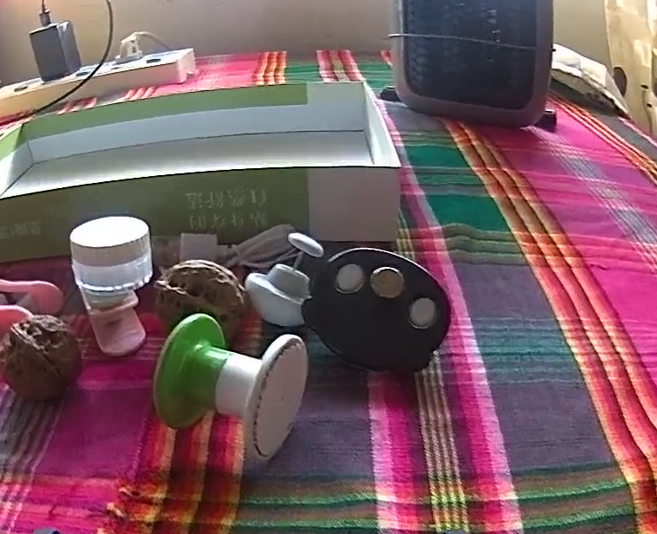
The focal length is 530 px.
Who is nearer to the camera, the grey fan heater @ (474,40) or the spot at pixel (558,429)?
1. the spot at pixel (558,429) 2. the grey fan heater @ (474,40)
1.
Of the green-and-white spool @ (231,378) and the pink clip @ (2,304), which one is farther from the camera?
1. the green-and-white spool 2. the pink clip
2.
Give an estimate of the distance between the green-and-white spool @ (231,378) and the open green box @ (179,179).
1. 0.11m 2. 0.06m
1.
Determine whether the small white jar @ (110,257) or the spot at pixel (97,134) is closer to the camera.
1. the spot at pixel (97,134) 2. the small white jar @ (110,257)
2.
What is the distance between the small white jar @ (110,257) and the black oval disc @ (379,317), measured point to point?
1. 0.04m 2. 0.09m
2.
What's the as-the-crow-flies distance from the pink clip @ (2,304) to the spot at pixel (97,134)?
1. 0.38m 2. 0.19m
2.
